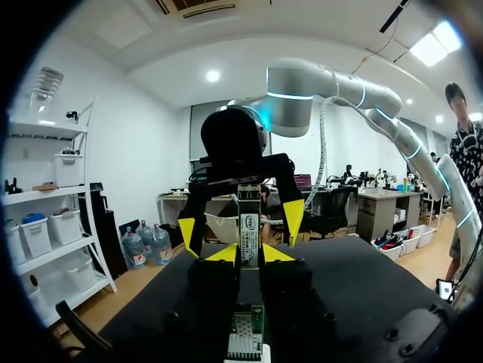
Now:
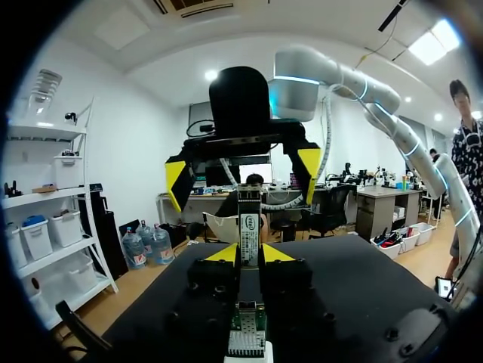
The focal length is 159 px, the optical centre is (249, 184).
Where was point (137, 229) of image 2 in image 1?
[137, 229]
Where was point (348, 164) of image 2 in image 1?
[349, 166]
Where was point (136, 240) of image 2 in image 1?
[136, 240]
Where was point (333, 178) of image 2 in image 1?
[335, 180]
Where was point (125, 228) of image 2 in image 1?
[125, 227]
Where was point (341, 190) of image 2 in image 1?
[342, 192]
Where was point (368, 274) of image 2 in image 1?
[369, 276]
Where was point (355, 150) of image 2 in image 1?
[356, 152]
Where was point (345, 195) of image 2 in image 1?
[346, 197]
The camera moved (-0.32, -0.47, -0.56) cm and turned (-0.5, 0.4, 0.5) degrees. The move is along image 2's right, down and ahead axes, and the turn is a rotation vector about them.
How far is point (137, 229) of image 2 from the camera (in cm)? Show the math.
Match in image 1: (137, 229)
Lens distortion: too large to triangulate
Depth ≈ 163.5 cm
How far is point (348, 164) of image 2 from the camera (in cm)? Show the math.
Match in image 1: (349, 166)
Lens distortion: too large to triangulate
Depth ≈ 193.8 cm
